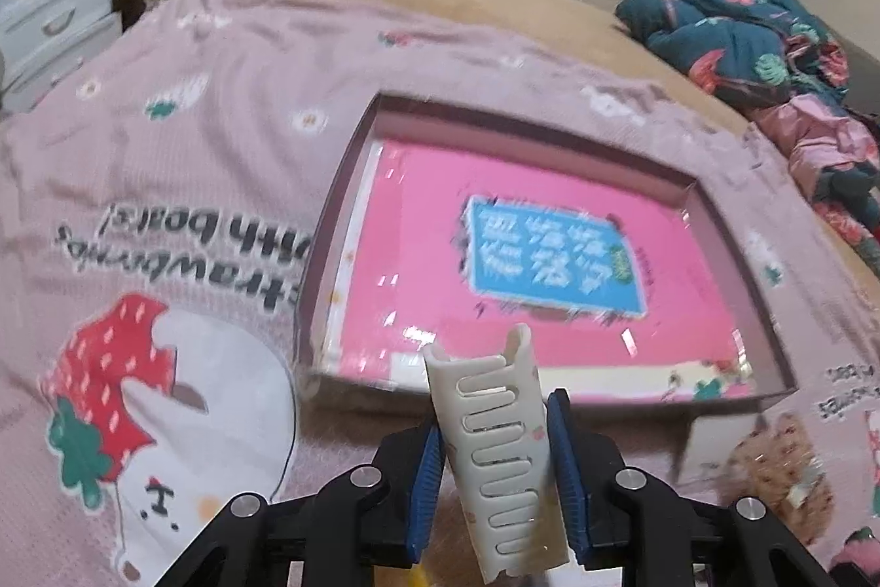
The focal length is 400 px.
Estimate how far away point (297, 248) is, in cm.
20.2
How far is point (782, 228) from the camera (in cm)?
42.3
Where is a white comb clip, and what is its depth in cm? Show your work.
Location: (488, 403)
Opposite edges: (450, 464), (548, 444)
Size in the image = √((548 - 450)² + (464 - 444)²) = 100 px
Physical size ≈ 2.6 cm
Distance from the camera = focal length × physical size / size in the image = 400 × 2.6 / 100 = 10.4 cm
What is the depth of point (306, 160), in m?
0.242
